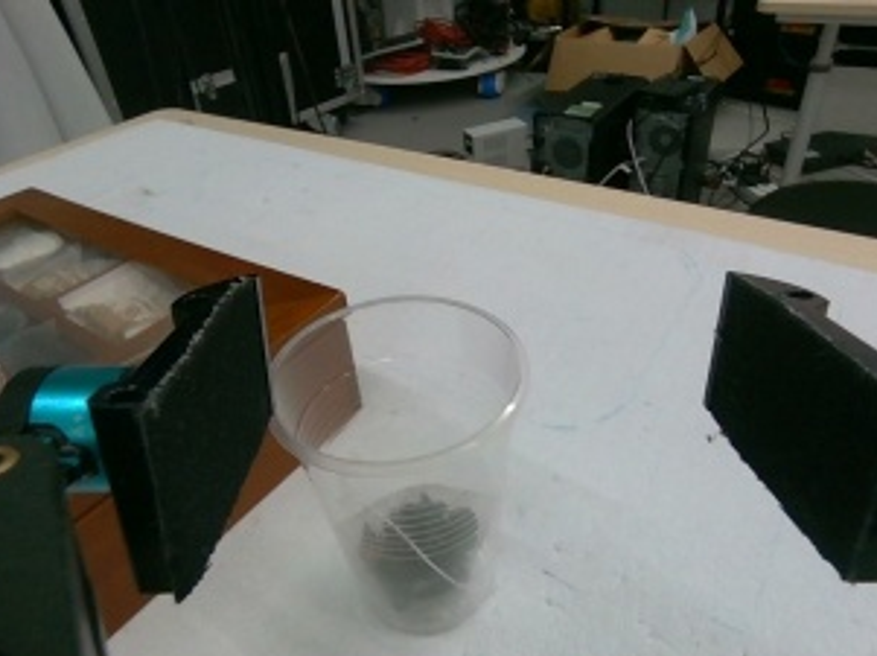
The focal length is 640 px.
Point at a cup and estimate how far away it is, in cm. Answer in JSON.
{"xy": [400, 374], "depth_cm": 20.8}
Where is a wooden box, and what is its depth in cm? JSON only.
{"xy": [33, 284], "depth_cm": 30.6}
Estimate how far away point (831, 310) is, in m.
0.33
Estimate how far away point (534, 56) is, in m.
3.04
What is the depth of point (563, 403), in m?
0.29
